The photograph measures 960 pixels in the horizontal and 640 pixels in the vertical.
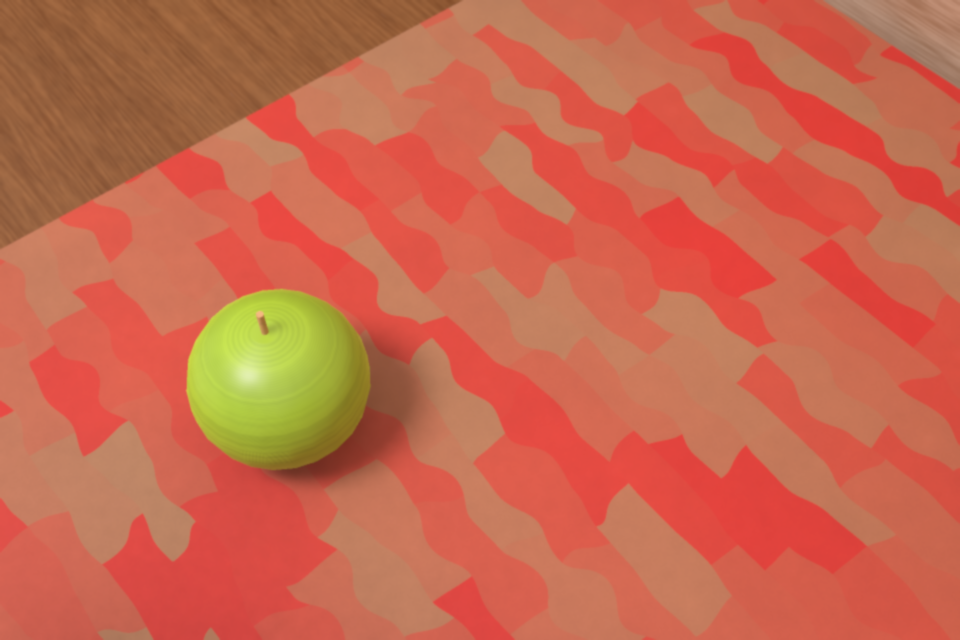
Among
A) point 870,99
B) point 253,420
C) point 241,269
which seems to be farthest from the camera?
point 870,99

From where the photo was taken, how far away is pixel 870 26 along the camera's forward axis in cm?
55.1

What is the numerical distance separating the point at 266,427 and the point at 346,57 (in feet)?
4.85

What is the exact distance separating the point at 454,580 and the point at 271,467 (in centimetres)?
7.3

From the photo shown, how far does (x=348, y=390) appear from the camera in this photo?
0.38 meters

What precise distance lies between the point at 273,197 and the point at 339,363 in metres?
0.13

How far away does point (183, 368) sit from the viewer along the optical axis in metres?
0.43

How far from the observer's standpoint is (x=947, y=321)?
17.23 inches

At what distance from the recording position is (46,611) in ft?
1.24

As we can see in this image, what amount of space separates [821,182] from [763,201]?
0.093ft

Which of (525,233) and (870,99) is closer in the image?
(525,233)

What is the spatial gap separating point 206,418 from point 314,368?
0.04 m

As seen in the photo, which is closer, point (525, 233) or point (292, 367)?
point (292, 367)

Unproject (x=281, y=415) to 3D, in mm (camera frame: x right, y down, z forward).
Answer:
(-65, 31, 364)

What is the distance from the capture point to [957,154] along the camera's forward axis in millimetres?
488

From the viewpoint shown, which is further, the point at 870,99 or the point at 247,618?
the point at 870,99

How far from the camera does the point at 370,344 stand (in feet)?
1.43

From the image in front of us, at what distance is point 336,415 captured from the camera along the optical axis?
0.37 meters

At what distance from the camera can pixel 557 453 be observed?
407mm

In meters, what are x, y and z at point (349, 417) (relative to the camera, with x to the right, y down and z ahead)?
(-0.044, 0.033, 0.380)

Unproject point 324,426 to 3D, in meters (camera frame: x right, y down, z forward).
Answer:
(-0.052, 0.035, 0.373)

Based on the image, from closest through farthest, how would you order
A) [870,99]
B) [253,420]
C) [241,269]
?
[253,420] < [241,269] < [870,99]

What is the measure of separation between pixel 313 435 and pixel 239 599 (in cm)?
6.2
